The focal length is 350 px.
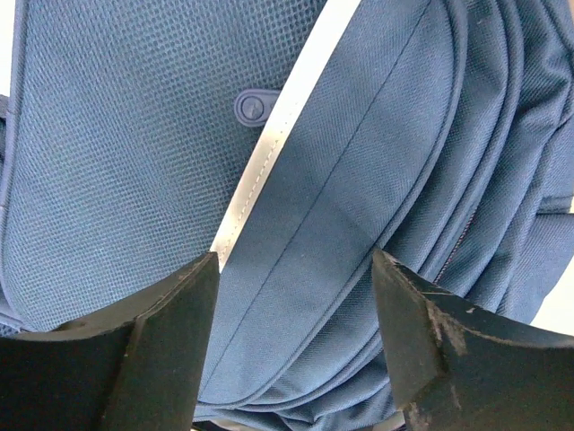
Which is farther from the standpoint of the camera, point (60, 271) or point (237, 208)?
point (60, 271)

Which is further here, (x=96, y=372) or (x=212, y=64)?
(x=212, y=64)

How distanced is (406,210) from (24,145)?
0.525 ft

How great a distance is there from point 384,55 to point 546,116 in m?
0.065

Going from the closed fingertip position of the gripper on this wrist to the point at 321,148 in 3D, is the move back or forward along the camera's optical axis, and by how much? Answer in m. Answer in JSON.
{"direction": "back", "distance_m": 0.022}

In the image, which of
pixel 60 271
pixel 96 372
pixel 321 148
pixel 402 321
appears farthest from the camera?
pixel 60 271

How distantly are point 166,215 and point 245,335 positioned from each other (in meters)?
0.068

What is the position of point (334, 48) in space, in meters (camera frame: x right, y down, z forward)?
(0.014, -0.055, 0.114)

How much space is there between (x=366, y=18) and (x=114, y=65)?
9.1cm

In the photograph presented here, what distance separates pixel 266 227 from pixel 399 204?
53 millimetres

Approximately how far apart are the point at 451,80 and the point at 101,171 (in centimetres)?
14.1

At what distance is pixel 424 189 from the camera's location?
0.136 meters

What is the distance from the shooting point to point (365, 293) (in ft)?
0.504

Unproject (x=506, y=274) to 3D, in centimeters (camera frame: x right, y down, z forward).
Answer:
(9.1, 2.5, 14.7)

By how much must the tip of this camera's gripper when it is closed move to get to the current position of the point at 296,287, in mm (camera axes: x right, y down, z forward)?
(1, 12, 2)

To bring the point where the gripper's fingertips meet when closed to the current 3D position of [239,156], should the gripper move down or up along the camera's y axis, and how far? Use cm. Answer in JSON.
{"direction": "up", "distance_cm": 4.2}

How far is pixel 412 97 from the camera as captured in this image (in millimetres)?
120

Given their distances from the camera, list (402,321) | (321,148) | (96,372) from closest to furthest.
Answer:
(96,372) → (402,321) → (321,148)

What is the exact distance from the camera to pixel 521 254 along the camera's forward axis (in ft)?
0.493

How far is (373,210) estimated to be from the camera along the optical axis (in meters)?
0.136

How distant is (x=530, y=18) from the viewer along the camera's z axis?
0.377ft

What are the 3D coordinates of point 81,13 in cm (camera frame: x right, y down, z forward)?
(-7.5, -7.2, 12.3)

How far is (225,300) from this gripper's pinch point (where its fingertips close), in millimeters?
37

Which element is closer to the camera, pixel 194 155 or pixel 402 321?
pixel 402 321

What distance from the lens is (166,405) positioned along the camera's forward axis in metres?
0.091

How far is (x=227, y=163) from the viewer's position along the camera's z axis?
0.136 m

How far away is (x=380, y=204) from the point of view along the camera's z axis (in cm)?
13.5
